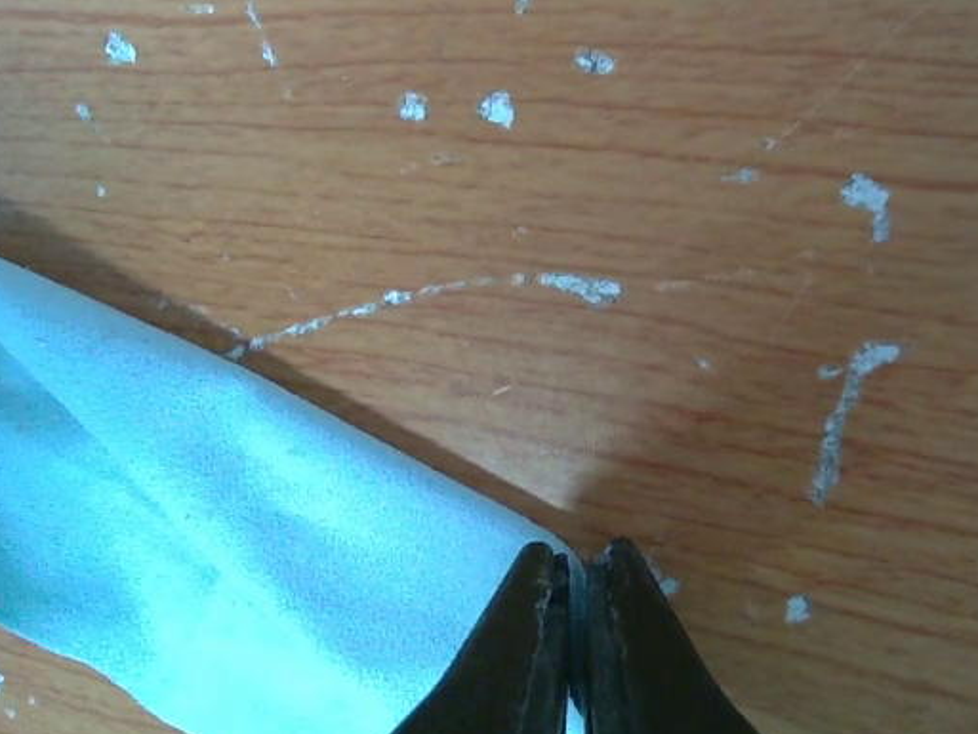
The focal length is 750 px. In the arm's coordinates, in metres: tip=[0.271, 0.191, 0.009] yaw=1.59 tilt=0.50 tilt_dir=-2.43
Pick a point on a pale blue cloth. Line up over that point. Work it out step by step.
Pale blue cloth: pixel (183, 529)
Going straight down, the gripper lands at: (579, 568)
Gap right in the picture ≈ -0.063 m
Gap up in the picture ≈ -0.002 m
Picture right, in the arm's axes = (cos(yaw), sin(yaw)) = (cos(1.59), sin(1.59)) = (-0.019, 1.000)
Picture up, in the arm's axes = (-sin(yaw), cos(yaw)) = (-1.000, -0.019)
Move = gap right × picture right + gap up × picture up = -0.063 × (-0.019, 1.000) + (-0.002) × (-1.000, -0.019) = (0.003, -0.063) m
Goal = tip + move = (0.271, 0.191) + (0.003, -0.063) = (0.274, 0.128) m
Length of the move = √(0.003² + (-0.063)²) = 0.063 m
Lined up before moving (within 0.02 m)? 0.063 ≥ 0.02, so no
